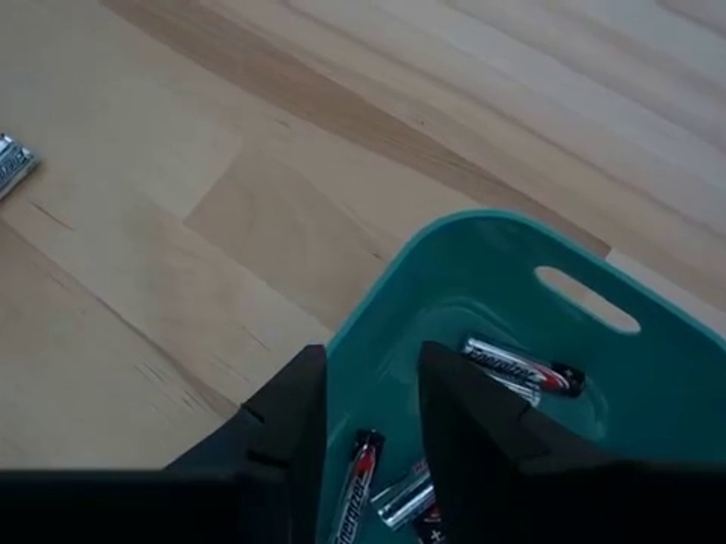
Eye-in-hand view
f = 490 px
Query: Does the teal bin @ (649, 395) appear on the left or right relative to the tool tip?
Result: Right, no doubt.
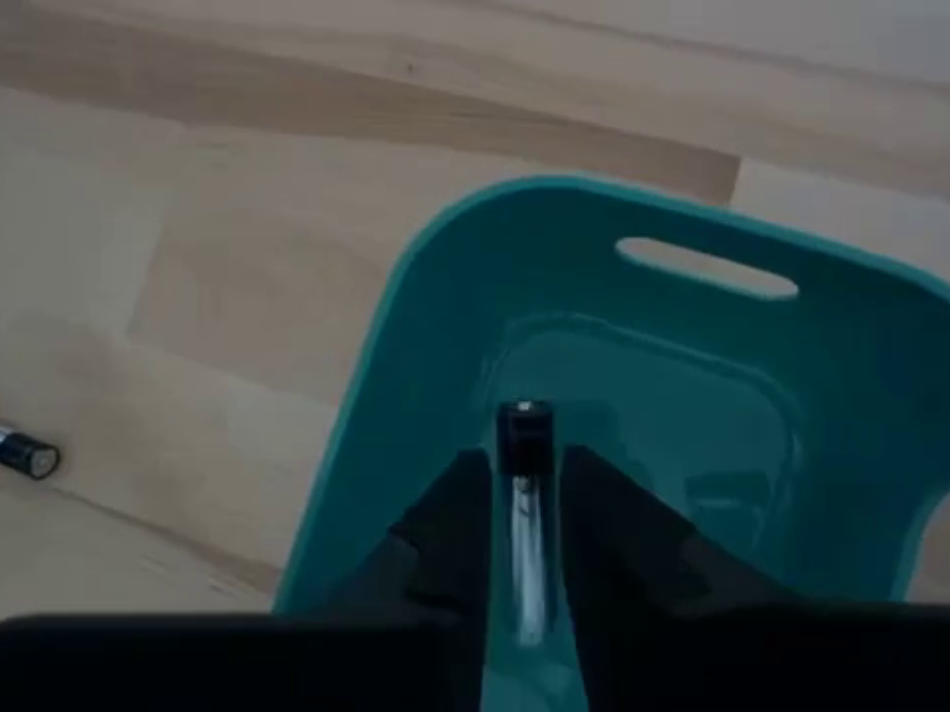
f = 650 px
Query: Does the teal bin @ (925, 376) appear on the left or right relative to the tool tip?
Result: Right, no doubt.
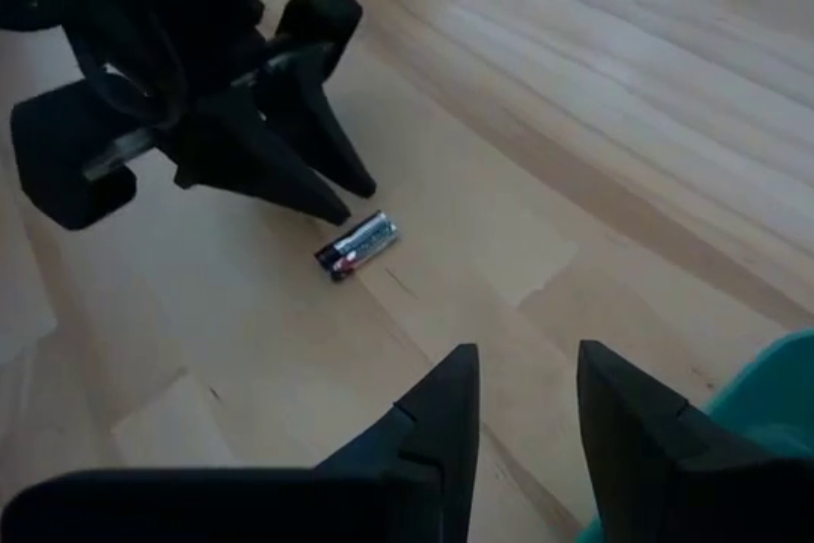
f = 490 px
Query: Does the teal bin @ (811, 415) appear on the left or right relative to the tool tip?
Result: Right, no doubt.
